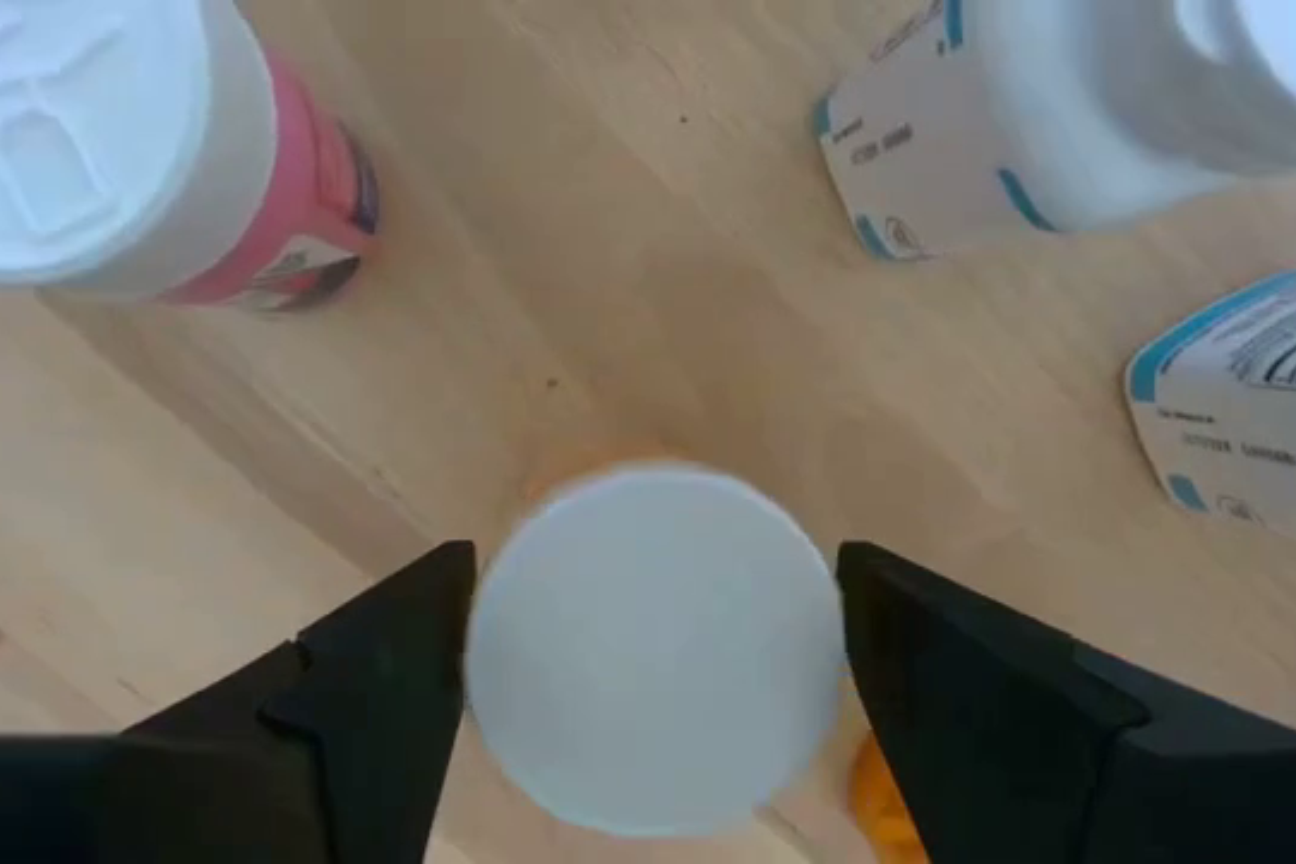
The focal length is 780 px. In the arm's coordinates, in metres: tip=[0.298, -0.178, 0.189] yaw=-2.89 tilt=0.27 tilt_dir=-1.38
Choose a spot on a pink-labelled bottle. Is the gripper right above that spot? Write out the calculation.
Pink-labelled bottle: at (58, 121)
Where the gripper would land: (665, 568)
Error right in the image ≈ -0.058 m
Error up in the image ≈ 0.050 m
Image right, in the arm's axes = (cos(yaw), sin(yaw)) = (cos(-2.89), sin(-2.89)) = (-0.969, -0.249)
Image up, in the arm's axes = (-sin(yaw), cos(yaw)) = (0.249, -0.969)
Move = error right × image right + error up × image up = -0.058 × (-0.969, -0.249) + 0.050 × (0.249, -0.969) = (0.069, -0.034) m
Target = tip + move = (0.298, -0.178) + (0.069, -0.034) = (0.367, -0.212) m
Distance to move = √(0.069² + (-0.034)²) = 0.077 m
Lined up (within 0.02 m)? 0.077 ≥ 0.02, so no
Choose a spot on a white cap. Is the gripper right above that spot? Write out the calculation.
White cap: at (654, 630)
Where the gripper would land: (665, 568)
Error right in the image ≈ -0.004 m
Error up in the image ≈ -0.002 m
Image right, in the arm's axes = (cos(yaw), sin(yaw)) = (cos(-2.89), sin(-2.89)) = (-0.969, -0.249)
Image up, in the arm's axes = (-sin(yaw), cos(yaw)) = (0.249, -0.969)
Move = error right × image right + error up × image up = -0.004 × (-0.969, -0.249) + (-0.002) × (0.249, -0.969) = (0.003, 0.003) m
Target = tip + move = (0.298, -0.178) + (0.003, 0.003) = (0.301, -0.175) m
Distance to move = √(0.003² + 0.003²) = 0.004 m
Lined up (within 0.02 m)? 0.004 < 0.02, so yes
